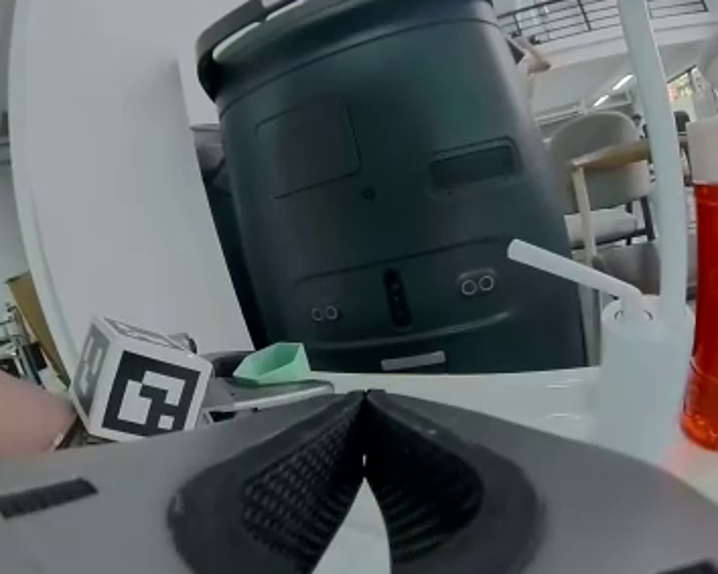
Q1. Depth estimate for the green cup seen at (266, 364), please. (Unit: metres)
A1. 0.293 metres

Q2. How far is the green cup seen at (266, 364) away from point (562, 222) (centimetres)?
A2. 44.2 centimetres

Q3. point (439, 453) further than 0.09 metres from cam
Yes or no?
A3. no

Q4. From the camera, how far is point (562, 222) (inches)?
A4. 15.8 inches

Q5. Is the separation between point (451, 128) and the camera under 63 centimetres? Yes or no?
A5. yes

